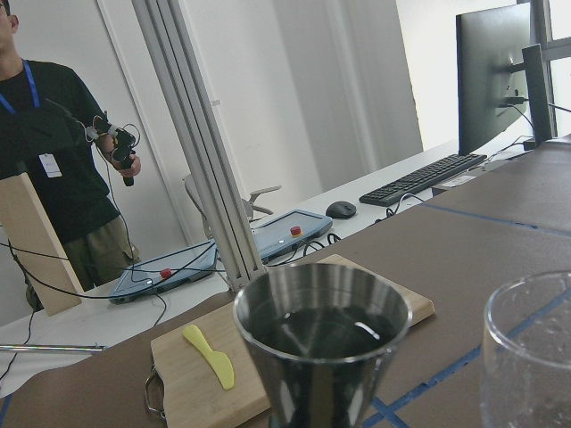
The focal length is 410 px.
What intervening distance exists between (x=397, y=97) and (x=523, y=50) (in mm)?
1388

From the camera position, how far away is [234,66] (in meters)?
2.56

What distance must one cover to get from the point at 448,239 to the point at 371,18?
2.03m

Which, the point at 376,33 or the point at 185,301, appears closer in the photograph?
the point at 185,301

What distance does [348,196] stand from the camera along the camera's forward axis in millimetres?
1409

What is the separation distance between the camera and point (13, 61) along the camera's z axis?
152.9 centimetres

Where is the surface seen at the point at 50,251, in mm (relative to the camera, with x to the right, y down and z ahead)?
(-650, 96, 1144)

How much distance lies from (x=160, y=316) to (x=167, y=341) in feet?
1.29

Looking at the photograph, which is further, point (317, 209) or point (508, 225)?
point (317, 209)

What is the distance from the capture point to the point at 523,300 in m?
0.18

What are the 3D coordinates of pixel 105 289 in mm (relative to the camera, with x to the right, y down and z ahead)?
(-537, 218, 1237)

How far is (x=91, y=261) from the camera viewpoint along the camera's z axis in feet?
5.08

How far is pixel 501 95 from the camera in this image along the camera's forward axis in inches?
42.27

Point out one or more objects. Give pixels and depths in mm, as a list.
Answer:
- jigger (320, 374): 151 mm

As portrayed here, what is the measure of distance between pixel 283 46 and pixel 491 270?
2.41 metres

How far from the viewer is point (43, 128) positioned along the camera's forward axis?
1.09 metres

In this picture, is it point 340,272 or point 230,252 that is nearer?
point 340,272

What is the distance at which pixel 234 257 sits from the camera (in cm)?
69.6
